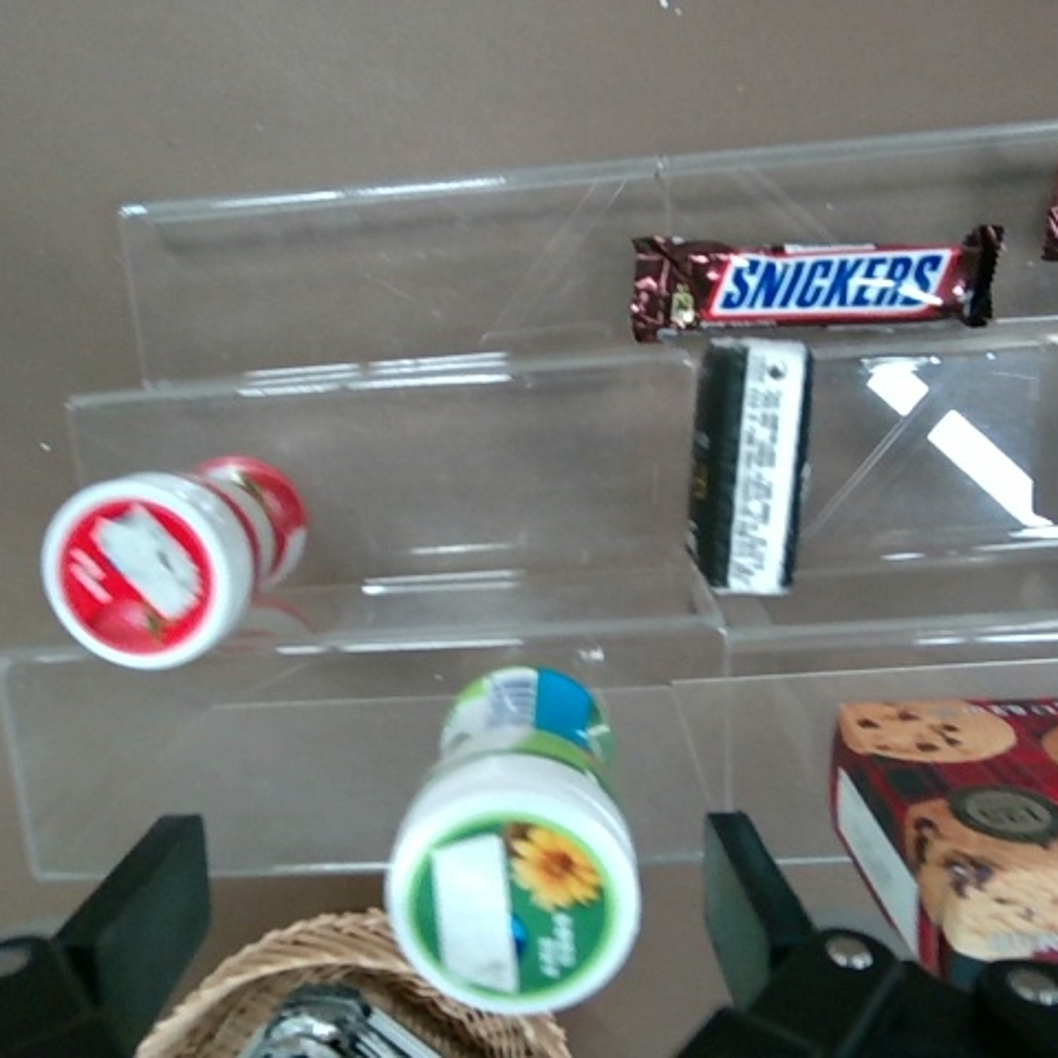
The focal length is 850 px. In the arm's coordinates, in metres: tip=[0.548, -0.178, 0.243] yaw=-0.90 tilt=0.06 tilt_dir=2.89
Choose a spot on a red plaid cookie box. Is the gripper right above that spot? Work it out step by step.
Red plaid cookie box: at (1032, 827)
Where the gripper would land: (500, 644)
Gap right in the picture ≈ 0.123 m
Gap up in the picture ≈ -0.021 m
Picture right, in the arm's axes = (cos(yaw), sin(yaw)) = (cos(-0.90), sin(-0.90)) = (0.622, -0.783)
Picture up, in the arm's axes = (-sin(yaw), cos(yaw)) = (0.783, 0.622)
Move = gap right × picture right + gap up × picture up = 0.123 × (0.622, -0.783) + (-0.021) × (0.783, 0.622) = (0.060, -0.109) m
New position = tip + move = (0.548, -0.178) + (0.060, -0.109) = (0.608, -0.287) m
Length of the move = √(0.060² + (-0.109)²) = 0.124 m
Lined up (within 0.02 m)? 0.124 ≥ 0.02, so no
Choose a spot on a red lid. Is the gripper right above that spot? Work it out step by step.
Red lid: at (150, 565)
Where the gripper would land: (500, 644)
Gap right in the picture ≈ -0.095 m
Gap up in the picture ≈ 0.031 m
Picture right, in the arm's axes = (cos(yaw), sin(yaw)) = (cos(-0.90), sin(-0.90)) = (0.622, -0.783)
Picture up, in the arm's axes = (-sin(yaw), cos(yaw)) = (0.783, 0.622)
Move = gap right × picture right + gap up × picture up = -0.095 × (0.622, -0.783) + 0.031 × (0.783, 0.622) = (-0.035, 0.094) m
New position = tip + move = (0.548, -0.178) + (-0.035, 0.094) = (0.513, -0.084) m
Length of the move = √((-0.035)² + 0.094²) = 0.100 m
Lined up (within 0.02 m)? 0.100 ≥ 0.02, so no
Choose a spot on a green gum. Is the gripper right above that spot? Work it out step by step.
Green gum: at (514, 882)
Where the gripper would land: (500, 644)
Gap right in the picture ≈ 0.009 m
Gap up in the picture ≈ -0.026 m
Picture right, in the arm's axes = (cos(yaw), sin(yaw)) = (cos(-0.90), sin(-0.90)) = (0.622, -0.783)
Picture up, in the arm's axes = (-sin(yaw), cos(yaw)) = (0.783, 0.622)
Move = gap right × picture right + gap up × picture up = 0.009 × (0.622, -0.783) + (-0.026) × (0.783, 0.622) = (-0.015, -0.023) m
New position = tip + move = (0.548, -0.178) + (-0.015, -0.023) = (0.533, -0.201) m
Length of the move = √((-0.015)² + (-0.023)²) = 0.027 m
Lined up (within 0.02 m)? 0.027 ≥ 0.02, so no
